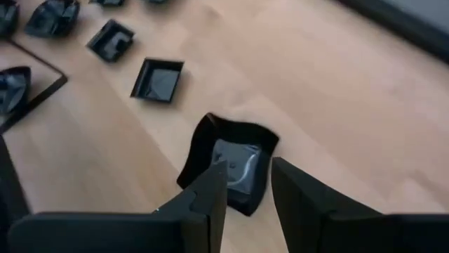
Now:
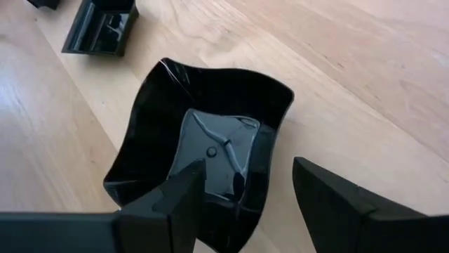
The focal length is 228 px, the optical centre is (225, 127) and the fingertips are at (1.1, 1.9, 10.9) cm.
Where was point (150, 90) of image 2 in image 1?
[201, 131]
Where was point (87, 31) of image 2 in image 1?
[143, 82]
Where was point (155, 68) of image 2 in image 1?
[203, 119]
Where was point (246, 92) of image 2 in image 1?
[255, 133]
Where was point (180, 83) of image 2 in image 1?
[216, 127]
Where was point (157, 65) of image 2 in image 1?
[204, 117]
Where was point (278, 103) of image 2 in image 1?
[271, 141]
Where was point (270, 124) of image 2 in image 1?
[266, 150]
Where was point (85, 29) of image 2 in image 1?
[142, 81]
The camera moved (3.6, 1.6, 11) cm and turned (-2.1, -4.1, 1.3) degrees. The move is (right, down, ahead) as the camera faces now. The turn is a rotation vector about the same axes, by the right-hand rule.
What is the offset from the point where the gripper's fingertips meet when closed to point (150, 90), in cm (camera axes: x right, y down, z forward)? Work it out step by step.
In image 1: (201, 131)
Lens distortion: small
Without the rotation = (201, 131) rotated by (2.1, 4.1, -1.3) degrees = (217, 123)
Parallax in x = 217 − 150 = 67 px
Pixels from centre = 217 − 225 = -8 px
Depth = (focal length × move right − pixels from centre × move ahead) ÷ parallax = (228 × 3.6 − (-8) × 11) ÷ 67 = (820.8 − (-88)) ÷ 67 = 908.8 ÷ 67 = 13.6 cm
Right of the camera = (x − centre x) × depth ÷ focal length = (150 − 225) × 13.6 ÷ 228 = -4.5 cm
Down from the camera = (y − centre y) × depth ÷ focal length = (90 − 127) × 13.6 ÷ 228 = -2.2 cm
From the fingertips = (right, down, depth) − fingertips = (-4.5, -2.2, 13.6) − (1.1, 1.9, 10.9) = (-5.6, -4.1, 2.7) cm
Between the fingers? no
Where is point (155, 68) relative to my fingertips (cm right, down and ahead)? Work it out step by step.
In image 1: (203, 119)
Lens distortion: small
Without the rotation = (203, 119) rotated by (2.1, 4.1, -1.3) degrees = (219, 111)
Parallax in x = 219 − 155 = 64 px
Pixels from centre = 219 − 225 = -6 px
Depth = (focal length × move right − pixels from centre × move ahead) ÷ parallax = (228 × 3.6 − (-6) × 11) ÷ 64 = (820.8 − (-66)) ÷ 64 = 886.8 ÷ 64 = 13.9 cm
Right of the camera = (x − centre x) × depth ÷ focal length = (155 − 225) × 13.9 ÷ 228 = -4.3 cm
Down from the camera = (y − centre y) × depth ÷ focal length = (68 − 127) × 13.9 ÷ 228 = -3.6 cm
From the fingertips = (right, down, depth) − fingertips = (-4.3, -3.6, 13.9) − (1.1, 1.9, 10.9) = (-5.4, -5.5, 3.0) cm
Between the fingers? no
